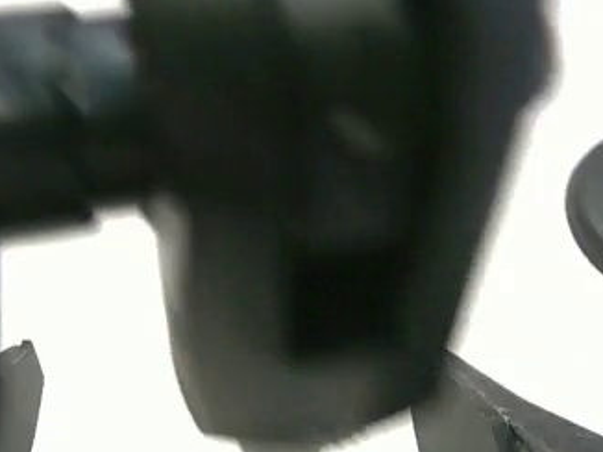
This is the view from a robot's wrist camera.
[request] Check: the spot at (137, 328) nearer than 200 mm to camera?
A: No
B: Yes
[reply] A
[request] What's the camera depth reading for the spot at (15, 313)?
A: 355 mm
B: 767 mm
[reply] A
[request] how far away is the spot at (134, 439) from the spot at (137, 328)
A: 56 mm
B: 93 mm
C: 33 mm
D: 155 mm
[reply] A
[request] How far is the spot at (489, 362) to the spot at (15, 313)?
A: 236 mm
B: 126 mm
[reply] A
